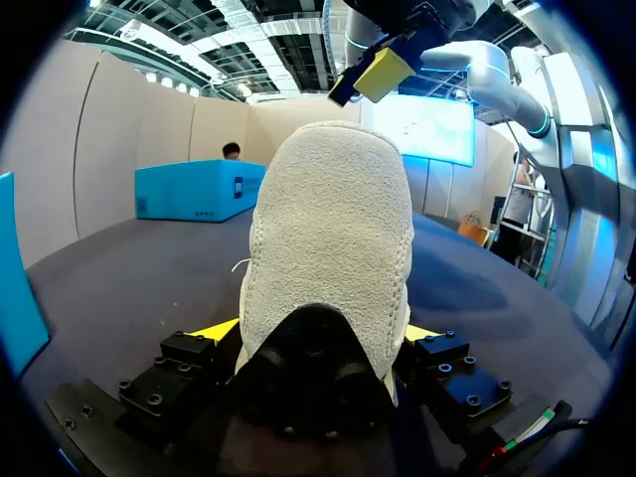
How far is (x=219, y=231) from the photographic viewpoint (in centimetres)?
37.3

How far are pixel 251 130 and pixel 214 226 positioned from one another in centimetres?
250.8

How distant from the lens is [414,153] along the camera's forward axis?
170.3 centimetres

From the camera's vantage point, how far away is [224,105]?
203.2cm

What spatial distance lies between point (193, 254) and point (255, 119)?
269.2cm

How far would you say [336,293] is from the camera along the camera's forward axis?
6.4 centimetres

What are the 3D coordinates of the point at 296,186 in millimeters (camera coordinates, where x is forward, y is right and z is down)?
(65, -6, -18)

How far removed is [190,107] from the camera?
1.739 m

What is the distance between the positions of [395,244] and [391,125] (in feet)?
7.091

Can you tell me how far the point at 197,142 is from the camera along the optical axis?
2.012 metres

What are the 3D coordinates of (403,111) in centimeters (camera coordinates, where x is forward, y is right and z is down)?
(163.1, 85.5, -128.4)

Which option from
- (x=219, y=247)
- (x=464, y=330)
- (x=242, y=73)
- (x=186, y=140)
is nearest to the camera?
(x=464, y=330)

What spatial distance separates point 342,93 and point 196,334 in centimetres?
24.3

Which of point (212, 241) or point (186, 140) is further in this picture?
point (186, 140)

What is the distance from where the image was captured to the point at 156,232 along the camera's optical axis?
341mm

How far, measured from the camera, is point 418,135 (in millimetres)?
1635

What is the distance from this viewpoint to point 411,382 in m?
0.068

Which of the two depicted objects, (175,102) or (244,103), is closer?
(175,102)

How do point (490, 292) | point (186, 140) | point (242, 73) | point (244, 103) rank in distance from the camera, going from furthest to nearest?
1. point (242, 73)
2. point (244, 103)
3. point (186, 140)
4. point (490, 292)

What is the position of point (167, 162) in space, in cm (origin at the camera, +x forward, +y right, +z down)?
(170.9, -158.8, -86.3)

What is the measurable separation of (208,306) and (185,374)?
0.117m

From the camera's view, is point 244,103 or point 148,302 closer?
point 148,302

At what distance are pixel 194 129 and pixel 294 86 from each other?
10.257ft
